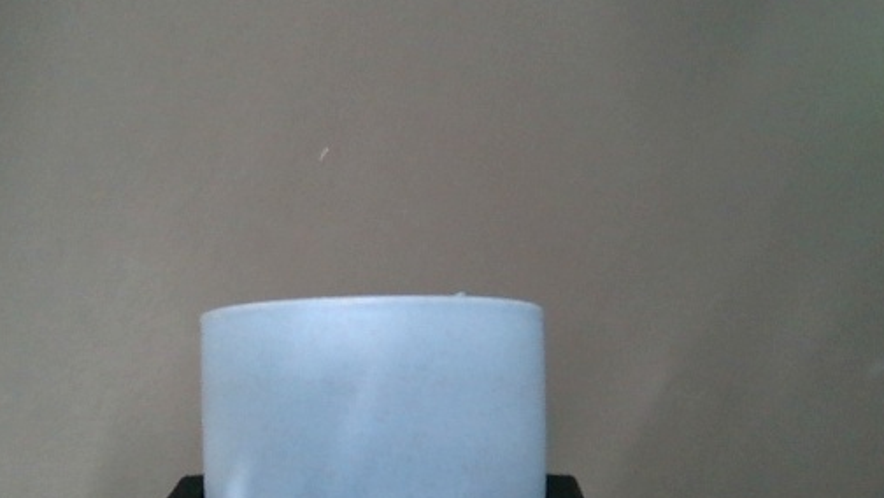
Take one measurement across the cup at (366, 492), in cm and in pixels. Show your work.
True size ≈ 6.5 cm
Endpoints: (206, 492), (544, 492)
Size in the image = 544 − 206 = 338 px
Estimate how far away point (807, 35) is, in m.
0.519
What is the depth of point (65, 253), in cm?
54.1
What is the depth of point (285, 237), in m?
0.545
